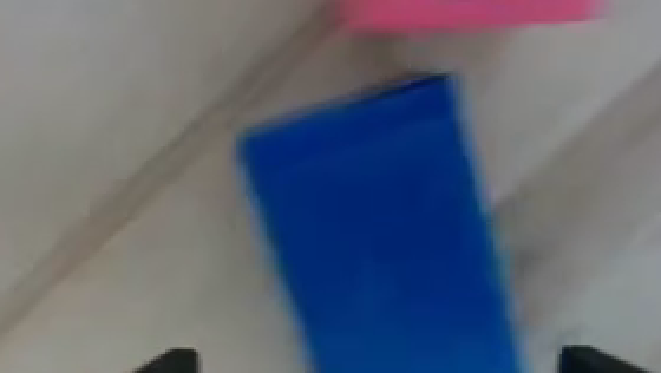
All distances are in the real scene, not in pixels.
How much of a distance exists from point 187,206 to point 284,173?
2.7 cm

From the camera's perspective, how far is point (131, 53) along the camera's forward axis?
12.8 cm

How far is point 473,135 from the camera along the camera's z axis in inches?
5.55

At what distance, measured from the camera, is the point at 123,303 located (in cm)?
13.7

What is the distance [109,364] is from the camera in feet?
0.46

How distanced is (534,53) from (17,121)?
9.1 cm

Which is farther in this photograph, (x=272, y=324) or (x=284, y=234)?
(x=272, y=324)

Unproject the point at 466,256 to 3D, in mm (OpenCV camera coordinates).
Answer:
(22, 11, 124)

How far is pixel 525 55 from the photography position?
13.9cm

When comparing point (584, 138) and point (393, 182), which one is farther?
point (584, 138)

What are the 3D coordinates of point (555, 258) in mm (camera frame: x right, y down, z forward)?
(43, 14, 149)

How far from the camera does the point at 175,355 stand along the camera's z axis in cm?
10.1

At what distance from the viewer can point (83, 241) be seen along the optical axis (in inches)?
5.26

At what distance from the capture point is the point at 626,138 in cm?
14.5

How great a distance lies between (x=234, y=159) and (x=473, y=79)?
45 millimetres

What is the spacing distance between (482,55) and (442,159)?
0.03 metres

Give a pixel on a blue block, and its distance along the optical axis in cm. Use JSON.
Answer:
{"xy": [385, 275], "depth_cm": 12.2}
